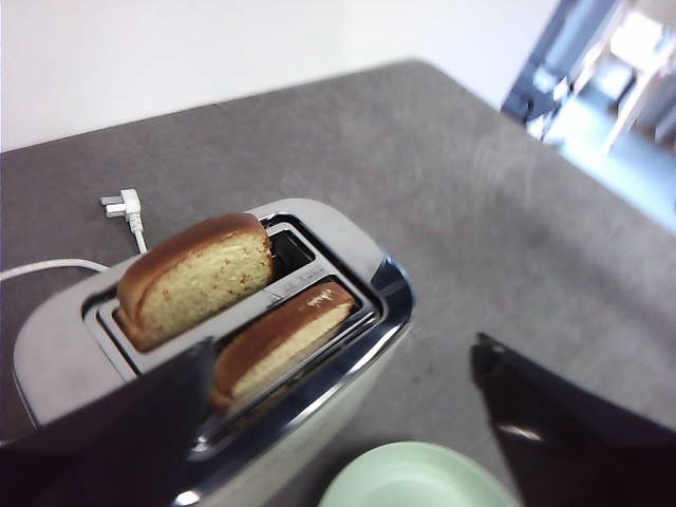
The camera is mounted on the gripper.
Vertically in the image, from the bread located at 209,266 to the toaster: up or down?
down
Which sideways move, left or right, lines the gripper up with the toaster?
left
When the plate located at 402,474 is moved to the bread, is the motion up or down in the image?
up
Looking across the image horizontally, which side of the bread are the gripper fingers on?
right
For a robot that picked up the plate located at 402,474, which way would it carry it to reach the bread, left or right in the frame?
left
